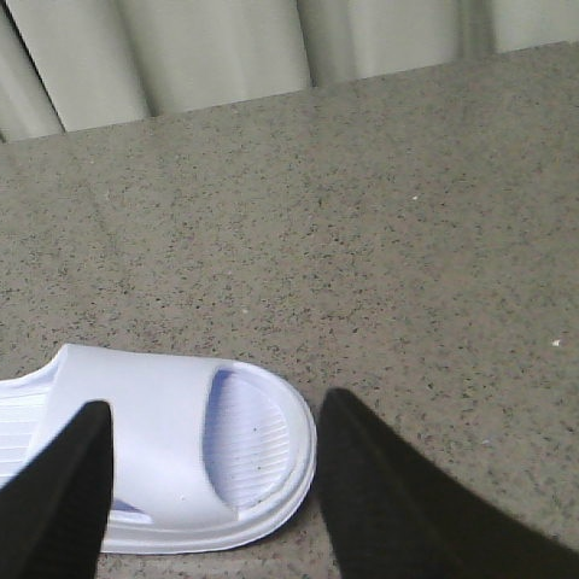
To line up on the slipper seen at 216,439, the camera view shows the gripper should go down.
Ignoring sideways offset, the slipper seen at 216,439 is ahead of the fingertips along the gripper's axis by 13.7 centimeters.
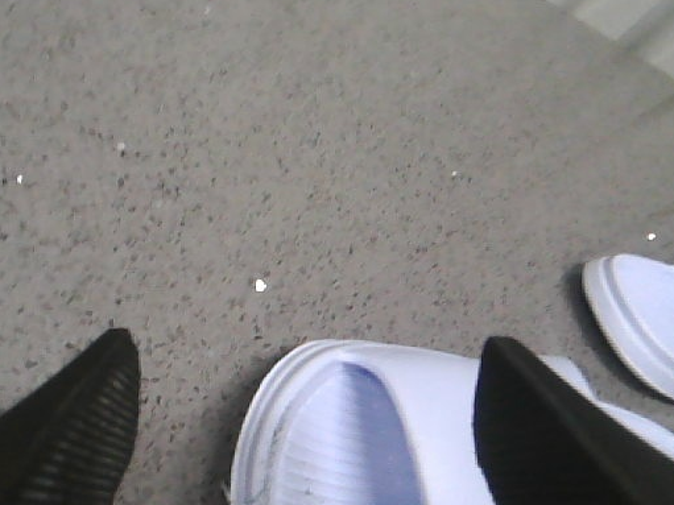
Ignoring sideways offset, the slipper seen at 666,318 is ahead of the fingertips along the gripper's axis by 21.4 centimeters.
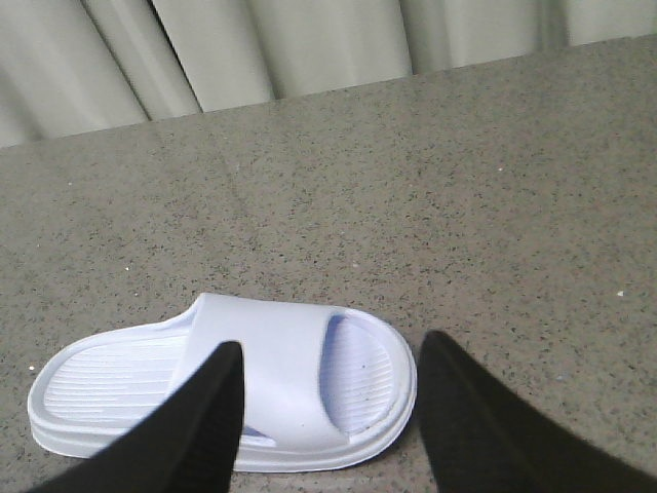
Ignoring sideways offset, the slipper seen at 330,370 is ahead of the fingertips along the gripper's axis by 13.8 centimeters.
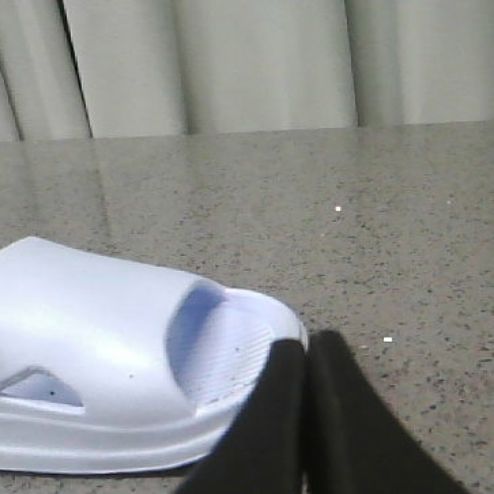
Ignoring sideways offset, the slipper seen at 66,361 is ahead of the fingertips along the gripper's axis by 9.6 centimeters.
